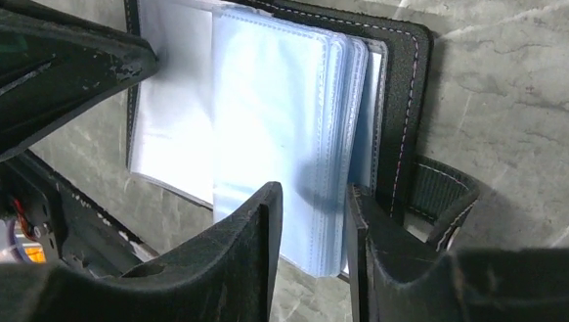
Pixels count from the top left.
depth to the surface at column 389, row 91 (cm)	12.7
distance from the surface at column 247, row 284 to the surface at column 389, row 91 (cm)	6.9
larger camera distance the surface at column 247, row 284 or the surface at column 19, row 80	surface at column 19, row 80
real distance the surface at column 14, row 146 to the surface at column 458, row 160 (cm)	17.4
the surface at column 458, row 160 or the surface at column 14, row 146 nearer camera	surface at column 458, row 160
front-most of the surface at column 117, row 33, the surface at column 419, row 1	surface at column 419, row 1
